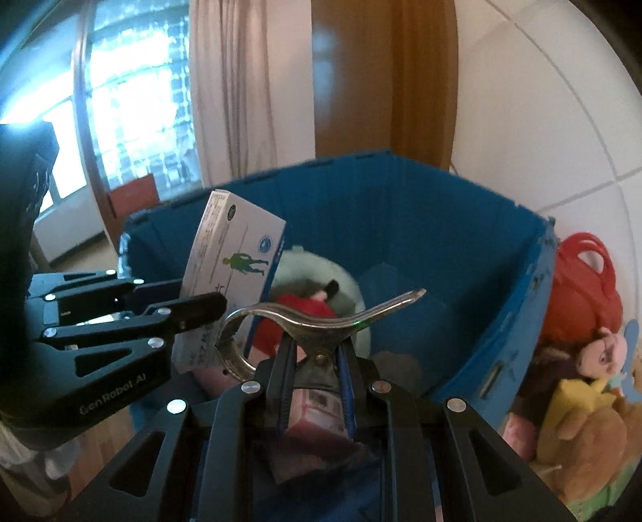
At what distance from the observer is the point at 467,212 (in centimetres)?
42.1

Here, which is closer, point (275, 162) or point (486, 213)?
point (486, 213)

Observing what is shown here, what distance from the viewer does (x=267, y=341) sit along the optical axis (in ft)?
0.92

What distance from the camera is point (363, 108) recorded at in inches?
20.31

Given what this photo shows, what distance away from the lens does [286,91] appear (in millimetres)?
960

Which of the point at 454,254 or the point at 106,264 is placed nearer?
the point at 454,254

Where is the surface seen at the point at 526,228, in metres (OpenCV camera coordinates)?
(0.383, -0.084, 0.325)

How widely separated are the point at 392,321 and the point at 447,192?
0.991ft

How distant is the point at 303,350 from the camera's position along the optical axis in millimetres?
111

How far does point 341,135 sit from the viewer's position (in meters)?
0.62

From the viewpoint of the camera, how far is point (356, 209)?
0.51 metres

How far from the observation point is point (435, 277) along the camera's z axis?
0.55 m

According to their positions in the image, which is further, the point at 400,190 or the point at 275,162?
the point at 275,162

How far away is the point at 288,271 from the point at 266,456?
276 mm

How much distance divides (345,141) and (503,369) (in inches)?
26.56

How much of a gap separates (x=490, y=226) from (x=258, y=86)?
4.041 feet

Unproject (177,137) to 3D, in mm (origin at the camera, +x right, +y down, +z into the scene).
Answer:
(-797, -780, 1094)
